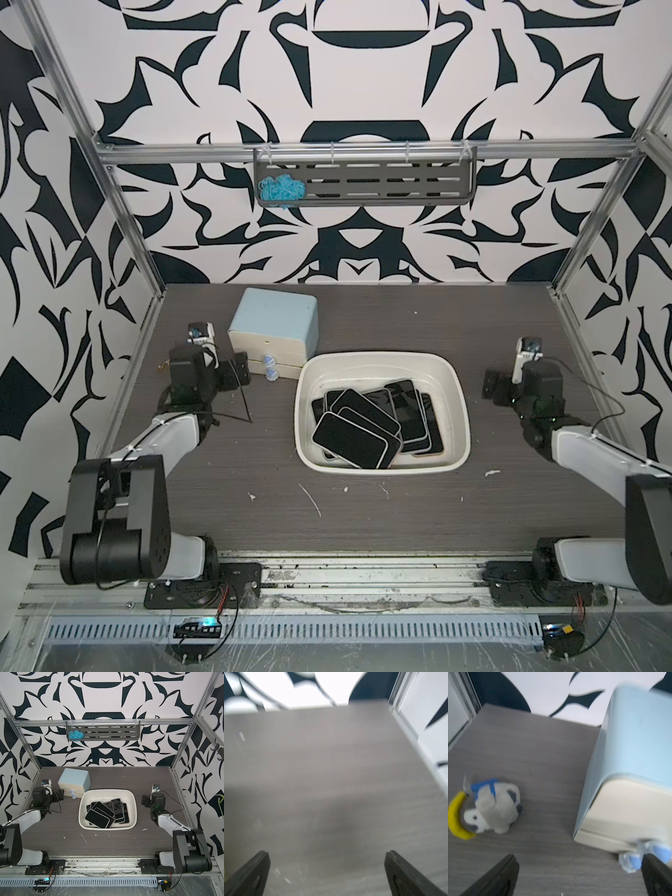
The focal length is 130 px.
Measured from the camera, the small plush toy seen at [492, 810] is 0.162 m away.
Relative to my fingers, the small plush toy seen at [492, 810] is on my left.
